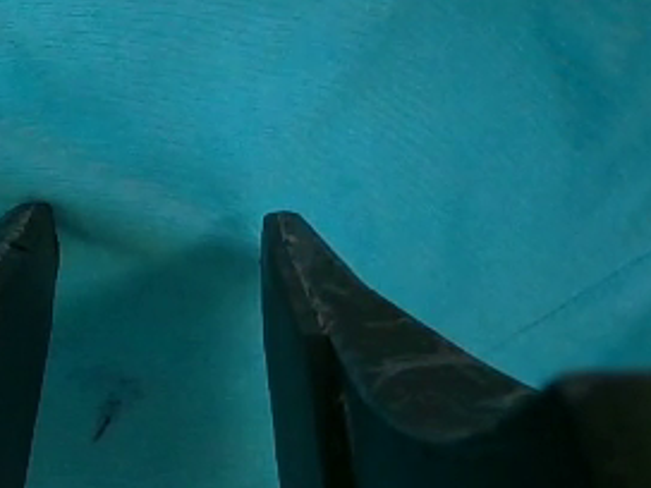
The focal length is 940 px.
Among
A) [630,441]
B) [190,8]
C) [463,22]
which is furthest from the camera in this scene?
[463,22]

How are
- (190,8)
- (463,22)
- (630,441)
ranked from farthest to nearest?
(463,22) → (190,8) → (630,441)

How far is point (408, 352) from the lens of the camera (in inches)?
3.65

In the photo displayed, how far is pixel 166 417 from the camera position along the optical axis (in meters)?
0.161

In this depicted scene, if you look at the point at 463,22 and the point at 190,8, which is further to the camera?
the point at 463,22

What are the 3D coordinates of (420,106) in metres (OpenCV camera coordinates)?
(0.017, -0.025, 0.175)

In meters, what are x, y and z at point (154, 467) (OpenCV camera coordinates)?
(-0.029, 0.037, 0.160)

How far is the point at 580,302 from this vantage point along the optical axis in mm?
191

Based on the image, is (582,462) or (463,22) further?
(463,22)

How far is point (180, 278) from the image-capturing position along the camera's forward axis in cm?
16.0

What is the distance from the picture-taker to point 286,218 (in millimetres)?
141

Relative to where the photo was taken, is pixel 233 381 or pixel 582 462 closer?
pixel 582 462

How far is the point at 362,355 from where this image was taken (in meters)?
0.091

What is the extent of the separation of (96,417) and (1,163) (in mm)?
45

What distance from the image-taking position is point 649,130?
0.192 meters

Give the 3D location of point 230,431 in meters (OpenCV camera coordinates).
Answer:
(-0.017, 0.032, 0.165)

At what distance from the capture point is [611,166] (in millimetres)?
191

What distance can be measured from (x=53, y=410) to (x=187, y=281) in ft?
0.100

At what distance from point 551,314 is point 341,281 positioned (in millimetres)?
87

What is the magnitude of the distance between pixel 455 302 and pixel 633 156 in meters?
0.047

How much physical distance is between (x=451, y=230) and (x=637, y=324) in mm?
46

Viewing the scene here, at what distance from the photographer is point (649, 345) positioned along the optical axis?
0.656 ft
